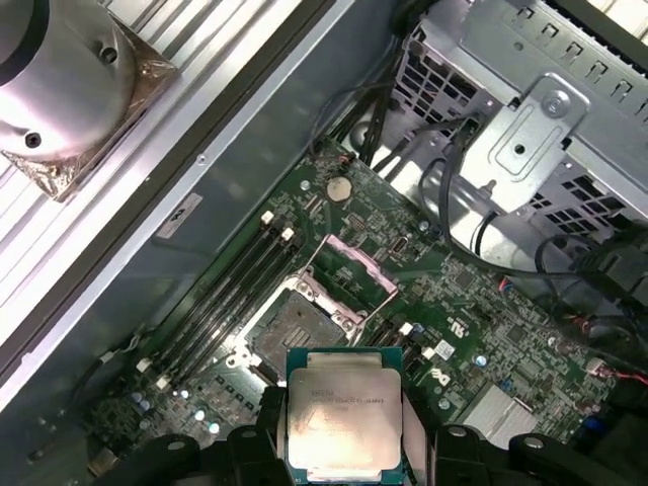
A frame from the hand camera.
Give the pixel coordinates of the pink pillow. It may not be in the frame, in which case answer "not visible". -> not visible
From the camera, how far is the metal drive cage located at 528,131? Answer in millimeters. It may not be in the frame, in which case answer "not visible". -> 243 millimetres
